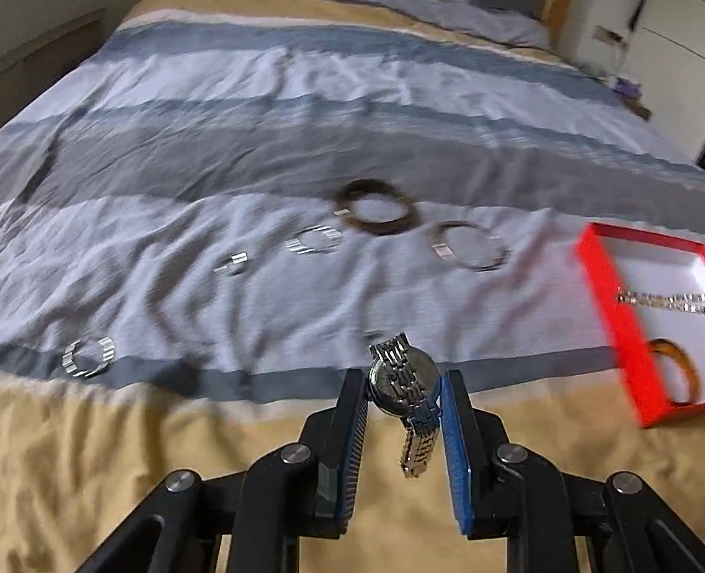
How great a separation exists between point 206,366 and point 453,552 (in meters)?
0.19

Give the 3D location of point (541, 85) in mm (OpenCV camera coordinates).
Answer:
(470, -521, 794)

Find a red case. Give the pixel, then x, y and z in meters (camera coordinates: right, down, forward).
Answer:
(687, 332), at (0.348, 0.050, 0.284)

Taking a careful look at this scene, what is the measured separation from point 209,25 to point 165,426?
1.16 meters

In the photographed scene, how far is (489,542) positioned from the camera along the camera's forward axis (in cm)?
16.3

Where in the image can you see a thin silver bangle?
(469, 246)

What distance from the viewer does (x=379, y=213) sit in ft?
1.16

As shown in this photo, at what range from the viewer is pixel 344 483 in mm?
75

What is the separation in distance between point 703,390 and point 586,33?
6.668ft

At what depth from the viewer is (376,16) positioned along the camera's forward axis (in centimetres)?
105.6

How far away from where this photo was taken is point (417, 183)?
39.5 cm

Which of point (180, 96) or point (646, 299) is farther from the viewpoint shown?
point (180, 96)

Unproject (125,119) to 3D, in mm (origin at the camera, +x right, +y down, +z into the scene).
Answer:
(-348, -242, 459)

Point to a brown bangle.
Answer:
(376,207)

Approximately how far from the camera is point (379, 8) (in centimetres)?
108.6

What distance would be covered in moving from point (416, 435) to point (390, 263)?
20.4 cm

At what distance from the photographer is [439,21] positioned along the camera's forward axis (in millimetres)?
1161

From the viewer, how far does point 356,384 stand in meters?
0.11

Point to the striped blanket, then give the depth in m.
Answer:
[271, 108], 0.495 m

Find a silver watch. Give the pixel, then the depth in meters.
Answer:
(402,378), 0.116 meters

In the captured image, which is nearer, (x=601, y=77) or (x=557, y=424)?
(x=557, y=424)

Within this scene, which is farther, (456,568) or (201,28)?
(201,28)
